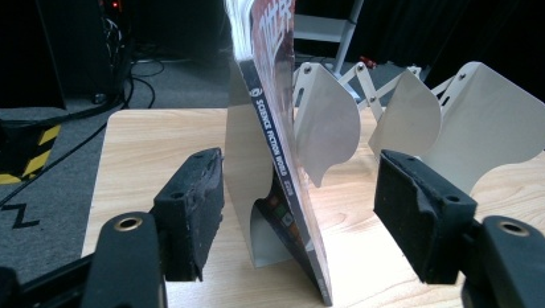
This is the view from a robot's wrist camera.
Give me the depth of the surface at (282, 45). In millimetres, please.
Somewhere near 247 millimetres.
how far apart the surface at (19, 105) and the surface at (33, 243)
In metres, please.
About 0.595 metres.
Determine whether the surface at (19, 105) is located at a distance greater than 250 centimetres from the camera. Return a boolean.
false
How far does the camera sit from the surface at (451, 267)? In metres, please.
Estimated at 0.072 metres.
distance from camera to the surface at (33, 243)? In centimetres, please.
Estimated at 86.1 centimetres.
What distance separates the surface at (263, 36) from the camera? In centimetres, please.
Approximately 18.3 centimetres.
